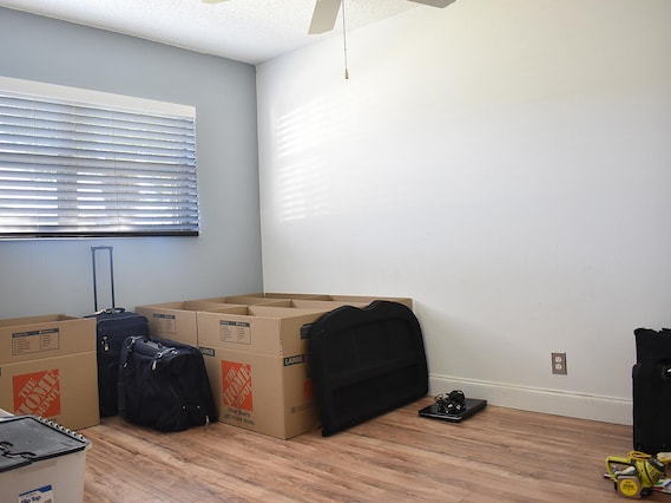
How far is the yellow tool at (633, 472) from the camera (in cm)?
204.9
